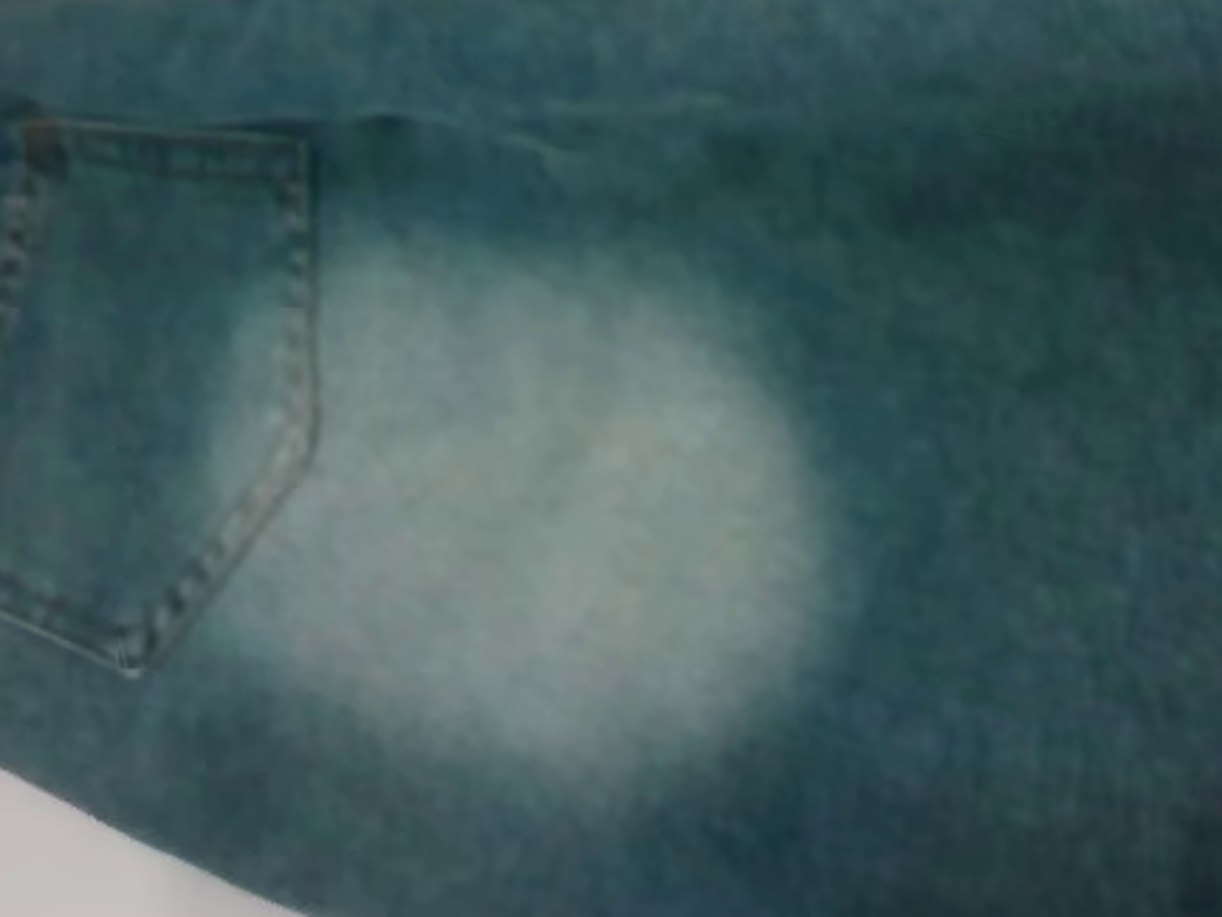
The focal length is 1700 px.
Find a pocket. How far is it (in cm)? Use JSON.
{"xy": [122, 438], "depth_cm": 36.8}
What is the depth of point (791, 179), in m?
0.274
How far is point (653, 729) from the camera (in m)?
0.276
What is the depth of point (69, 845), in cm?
35.4
